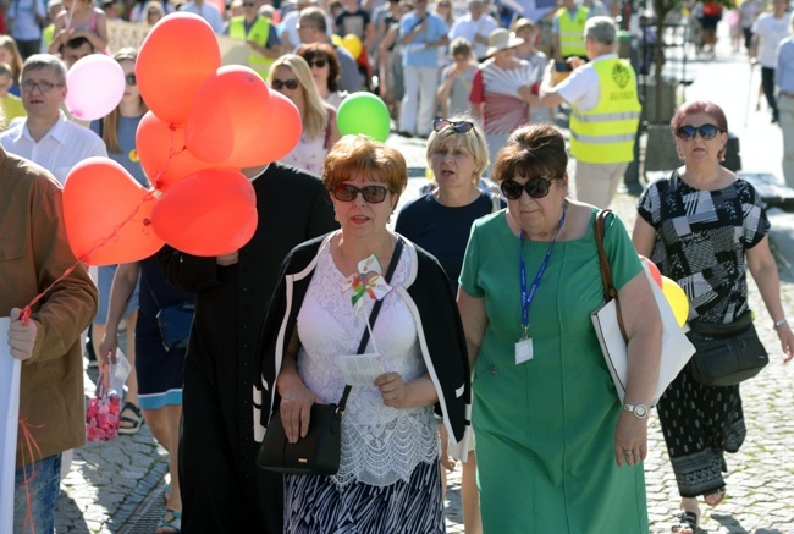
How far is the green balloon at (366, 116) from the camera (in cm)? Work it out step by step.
Endpoints: (336, 117), (390, 117)
Actual size ≈ 29.8 cm
Size in pixels = 390 - 336 = 54 px
Focal length ≈ 2620 px
Depth = focal length * actual size / size in pixels = 2620 * 29.8 / 54 = 1445.9 cm
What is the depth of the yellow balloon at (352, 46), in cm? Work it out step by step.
Endpoints: (343, 36), (360, 55)
Actual size ≈ 34.1 cm
Size in pixels = sqrt((360 - 343)^2 + (55 - 36)^2) = 25 px
Depth = focal length * actual size / size in pixels = 2620 * 34.1 / 25 = 3573.7 cm
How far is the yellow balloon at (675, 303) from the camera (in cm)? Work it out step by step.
Endpoints: (662, 275), (685, 323)
Actual size ≈ 21.5 cm
Size in pixels = sqrt((685 - 662)^2 + (323 - 275)^2) = 53 px
Depth = focal length * actual size / size in pixels = 2620 * 21.5 / 53 = 1062.8 cm
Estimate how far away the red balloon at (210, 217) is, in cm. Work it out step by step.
Endpoints: (151, 215), (257, 215)
Actual size ≈ 33.8 cm
Size in pixels = 257 - 151 = 106 px
Depth = focal length * actual size / size in pixels = 2620 * 33.8 / 106 = 835.4 cm
